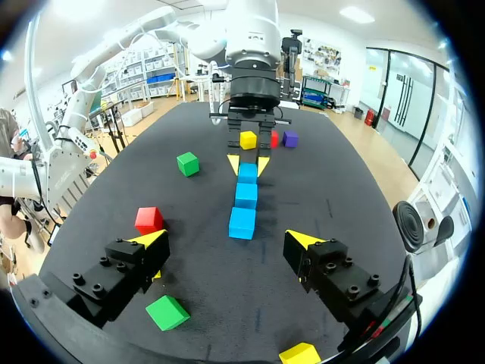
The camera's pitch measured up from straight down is 47°.
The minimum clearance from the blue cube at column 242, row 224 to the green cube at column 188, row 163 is 12 centimetres.
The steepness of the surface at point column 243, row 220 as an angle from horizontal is 5°.
